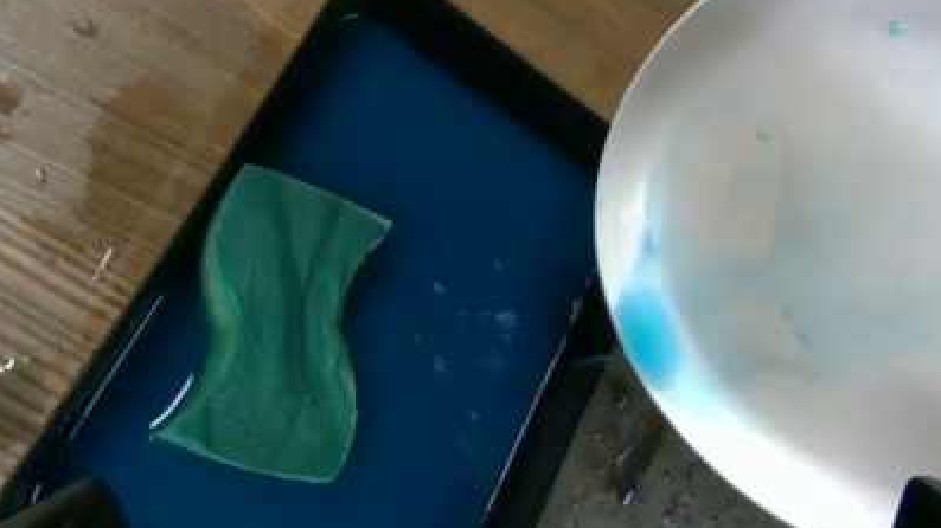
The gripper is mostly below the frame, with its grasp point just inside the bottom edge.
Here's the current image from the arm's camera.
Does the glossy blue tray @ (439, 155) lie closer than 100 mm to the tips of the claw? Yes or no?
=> No
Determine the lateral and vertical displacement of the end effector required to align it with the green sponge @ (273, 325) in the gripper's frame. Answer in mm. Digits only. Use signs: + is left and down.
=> [92, 86]
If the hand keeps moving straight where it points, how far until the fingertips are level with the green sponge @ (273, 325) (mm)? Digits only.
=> 184
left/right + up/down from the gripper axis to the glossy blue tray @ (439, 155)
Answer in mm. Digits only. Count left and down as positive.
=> [34, 49]
